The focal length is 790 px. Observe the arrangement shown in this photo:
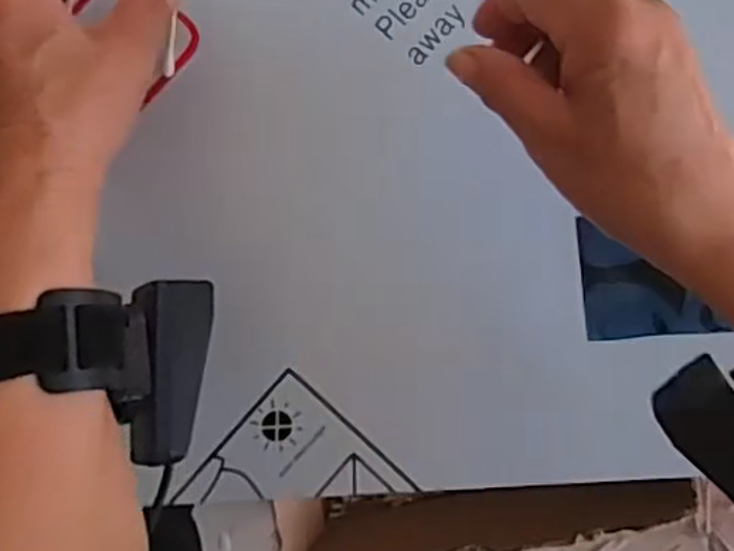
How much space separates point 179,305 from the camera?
0.34 m

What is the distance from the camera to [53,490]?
0.28m

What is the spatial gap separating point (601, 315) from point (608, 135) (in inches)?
5.92

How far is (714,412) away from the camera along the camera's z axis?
0.27 metres

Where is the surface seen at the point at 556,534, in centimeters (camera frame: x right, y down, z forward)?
(16.1, 21.0, 68.3)

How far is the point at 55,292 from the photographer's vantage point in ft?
0.98

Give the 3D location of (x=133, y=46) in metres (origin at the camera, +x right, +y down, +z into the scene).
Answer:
(-0.093, -0.095, 0.328)

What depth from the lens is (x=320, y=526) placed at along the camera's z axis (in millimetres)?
805

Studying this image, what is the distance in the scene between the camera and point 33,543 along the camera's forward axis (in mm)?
276

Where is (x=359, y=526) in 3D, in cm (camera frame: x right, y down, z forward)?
(0.0, 20.8, 73.3)

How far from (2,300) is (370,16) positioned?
19.8 centimetres

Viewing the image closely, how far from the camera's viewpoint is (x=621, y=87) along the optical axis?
237 millimetres

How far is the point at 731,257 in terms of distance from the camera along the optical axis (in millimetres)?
235

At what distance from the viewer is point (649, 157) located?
23.9cm
